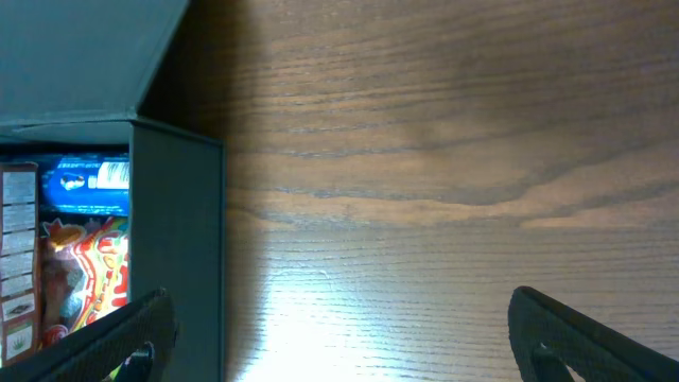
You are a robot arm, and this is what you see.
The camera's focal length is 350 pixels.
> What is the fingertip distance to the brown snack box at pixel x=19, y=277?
About 23.2 centimetres straight-line.
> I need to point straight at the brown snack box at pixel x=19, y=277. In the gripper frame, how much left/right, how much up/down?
Go 19.9 centimetres to the left and 6.8 centimetres down.
